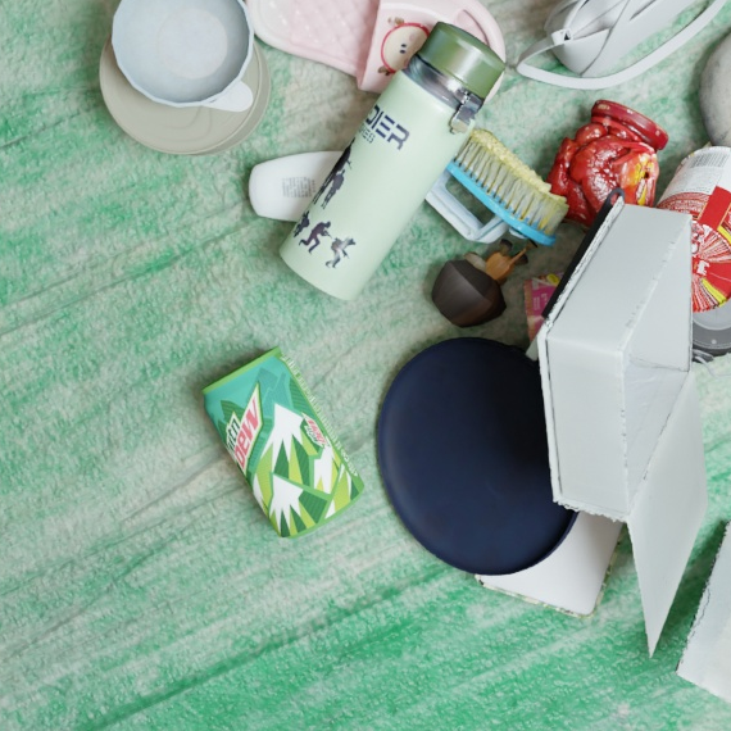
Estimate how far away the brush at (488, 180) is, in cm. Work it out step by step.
Opposite edges: (455, 156), (552, 244)
Actual size across the view: about 10.8 cm
Size in pixels = sqrt((552 - 455)^2 + (244 - 156)^2) = 131 px
Focal length: about 1180 px
Distance from the camera = focal length * actual size / size in pixels = 1180 * 10.8 / 131 = 97.3 cm
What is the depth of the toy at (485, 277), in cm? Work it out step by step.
Opposite edges: (503, 239), (462, 328)
Actual size across the view: about 8.3 cm
Size in pixels = sqrt((503 - 462)^2 + (328 - 239)^2) = 98 px
Distance from the camera = focal length * actual size / size in pixels = 1180 * 8.3 / 98 = 99.9 cm
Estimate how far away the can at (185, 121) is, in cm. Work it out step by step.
Opposite edges: (98, 79), (271, 89)
Actual size across the view: about 14.3 cm
Size in pixels = sqrt((271 - 98)^2 + (89 - 79)^2) = 173 px
Distance from the camera = focal length * actual size / size in pixels = 1180 * 14.3 / 173 = 97.5 cm
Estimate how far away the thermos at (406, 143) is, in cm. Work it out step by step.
Opposite edges: (476, 37), (311, 285)
Actual size across the view: about 23.8 cm
Size in pixels = sqrt((476 - 311)^2 + (285 - 37)^2) = 298 px
Distance from the camera = focal length * actual size / size in pixels = 1180 * 23.8 / 298 = 94.2 cm
